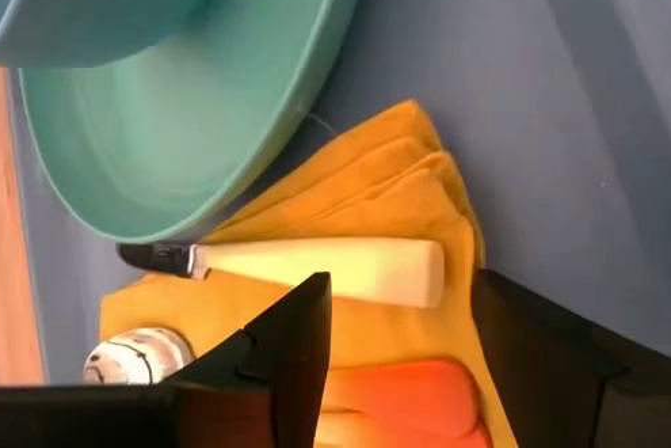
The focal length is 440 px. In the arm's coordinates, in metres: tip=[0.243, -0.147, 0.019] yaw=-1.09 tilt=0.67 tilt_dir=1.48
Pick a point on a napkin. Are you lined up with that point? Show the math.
Napkin: pixel (378, 185)
Spot straight below the gripper: (414, 279)
Gap right in the picture ~ -0.015 m
Gap up in the picture ~ 0.025 m
Picture right, in the arm's axes = (cos(yaw), sin(yaw)) = (cos(-1.09), sin(-1.09)) = (0.462, -0.887)
Picture up, in the arm's axes = (-sin(yaw), cos(yaw)) = (0.887, 0.462)
Move = gap right * picture right + gap up * picture up = -0.015 * (0.462, -0.887) + 0.025 * (0.887, 0.462) = (0.015, 0.025) m
Goal = tip + move = (0.243, -0.147) + (0.015, 0.025) = (0.258, -0.122) m
Distance to move = sqrt(0.015**2 + 0.025**2) = 0.029 m
Lined up (within 0.02 m)? 0.029 >= 0.02, so no
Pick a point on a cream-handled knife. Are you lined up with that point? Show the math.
Cream-handled knife: pixel (385, 270)
Spot straight below the gripper: (414, 279)
Gap right in the picture ~ -0.008 m
Gap up in the picture ~ 0.001 m
Picture right, in the arm's axes = (cos(yaw), sin(yaw)) = (cos(-1.09), sin(-1.09)) = (0.462, -0.887)
Picture up, in the arm's axes = (-sin(yaw), cos(yaw)) = (0.887, 0.462)
Move = gap right * picture right + gap up * picture up = -0.008 * (0.462, -0.887) + 0.001 * (0.887, 0.462) = (-0.003, 0.008) m
Goal = tip + move = (0.243, -0.147) + (-0.003, 0.008) = (0.240, -0.139) m
Distance to move = sqrt((-0.003)**2 + 0.008**2) = 0.009 m
Lined up (within 0.02 m)? 0.009 < 0.02, so yes
